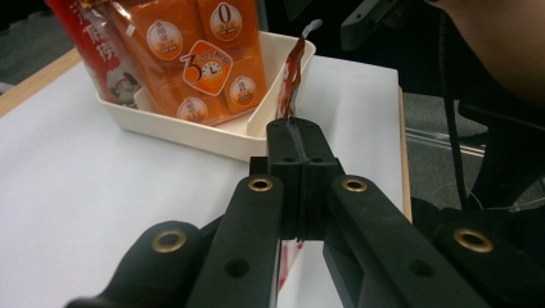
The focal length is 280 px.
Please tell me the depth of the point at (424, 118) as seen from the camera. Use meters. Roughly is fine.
1.41
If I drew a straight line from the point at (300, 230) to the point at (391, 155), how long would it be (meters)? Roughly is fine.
0.28
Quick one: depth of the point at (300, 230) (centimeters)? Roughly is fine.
9
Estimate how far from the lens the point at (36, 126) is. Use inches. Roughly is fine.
14
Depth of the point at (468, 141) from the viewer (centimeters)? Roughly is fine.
130
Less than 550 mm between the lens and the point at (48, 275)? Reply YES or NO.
YES
